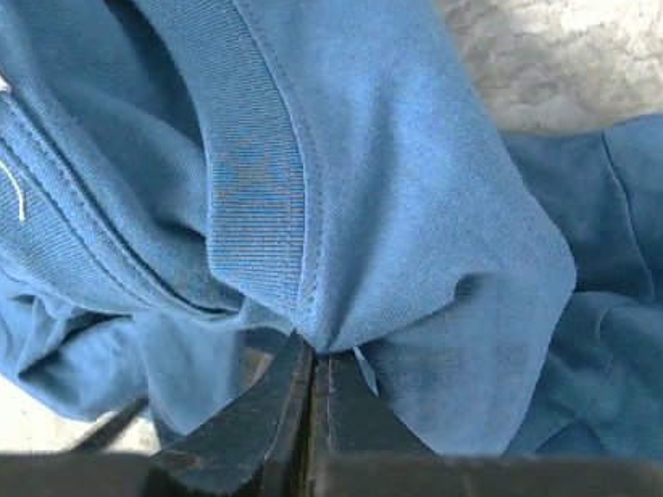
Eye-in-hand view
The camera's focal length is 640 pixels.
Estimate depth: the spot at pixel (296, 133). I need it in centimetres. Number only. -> 13.6
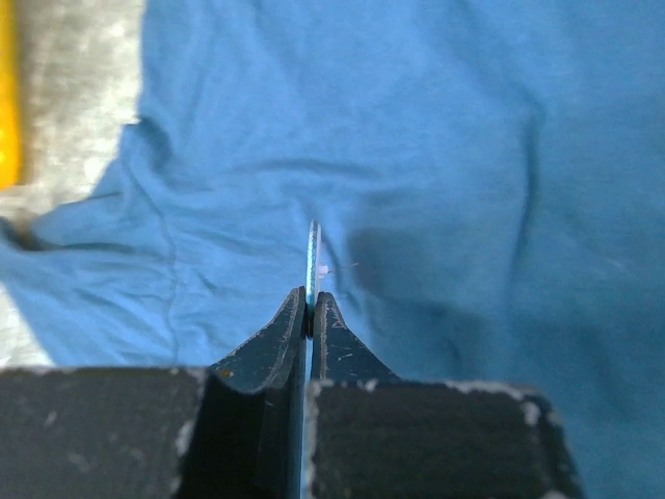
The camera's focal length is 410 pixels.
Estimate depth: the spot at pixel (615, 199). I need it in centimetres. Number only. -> 13.8
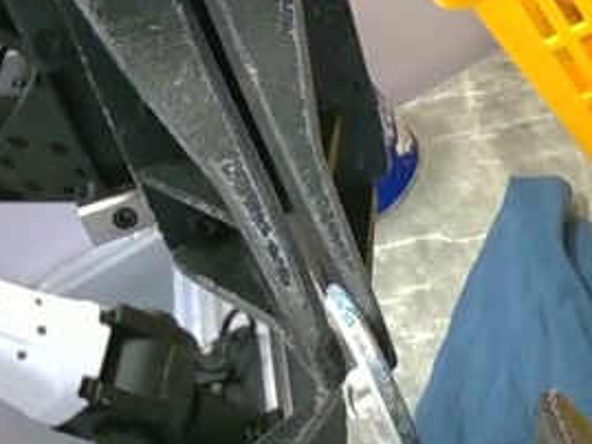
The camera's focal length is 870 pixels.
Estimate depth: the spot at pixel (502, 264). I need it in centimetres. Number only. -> 58.6
